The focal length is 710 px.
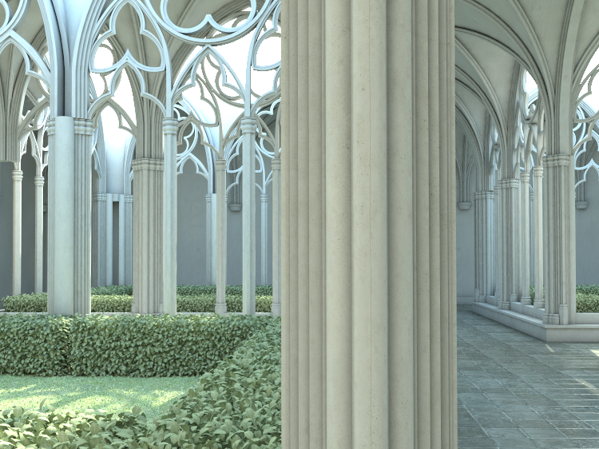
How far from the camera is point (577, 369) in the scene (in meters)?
11.3

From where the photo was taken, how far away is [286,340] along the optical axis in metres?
2.84

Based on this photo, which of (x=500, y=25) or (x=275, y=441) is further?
(x=500, y=25)

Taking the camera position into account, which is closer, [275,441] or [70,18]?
[275,441]

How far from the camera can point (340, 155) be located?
8.75 ft

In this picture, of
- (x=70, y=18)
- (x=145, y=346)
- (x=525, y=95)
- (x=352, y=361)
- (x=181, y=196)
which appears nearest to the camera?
(x=352, y=361)

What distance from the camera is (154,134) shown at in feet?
53.2

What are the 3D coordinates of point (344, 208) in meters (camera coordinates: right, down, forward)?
(0.17, -0.06, 2.65)

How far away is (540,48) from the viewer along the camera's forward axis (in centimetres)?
1524

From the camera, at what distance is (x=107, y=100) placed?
54.0ft

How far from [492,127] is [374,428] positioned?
2166cm

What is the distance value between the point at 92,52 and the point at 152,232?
5.27 meters

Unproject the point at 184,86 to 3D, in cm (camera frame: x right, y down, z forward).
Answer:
(-186, -222, 1153)

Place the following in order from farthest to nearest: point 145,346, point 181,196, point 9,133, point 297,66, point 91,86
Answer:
1. point 181,196
2. point 91,86
3. point 9,133
4. point 145,346
5. point 297,66

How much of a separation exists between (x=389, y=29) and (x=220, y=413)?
254 cm

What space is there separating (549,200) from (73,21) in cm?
1034

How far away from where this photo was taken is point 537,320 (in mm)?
16254

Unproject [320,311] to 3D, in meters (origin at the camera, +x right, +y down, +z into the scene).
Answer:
(0.08, 0.34, 2.74)

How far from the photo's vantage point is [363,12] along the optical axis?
2601 mm

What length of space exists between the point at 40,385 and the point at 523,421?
6297mm

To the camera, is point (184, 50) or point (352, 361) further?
point (184, 50)

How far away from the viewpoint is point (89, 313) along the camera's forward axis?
11530 millimetres

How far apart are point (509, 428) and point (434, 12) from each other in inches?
223
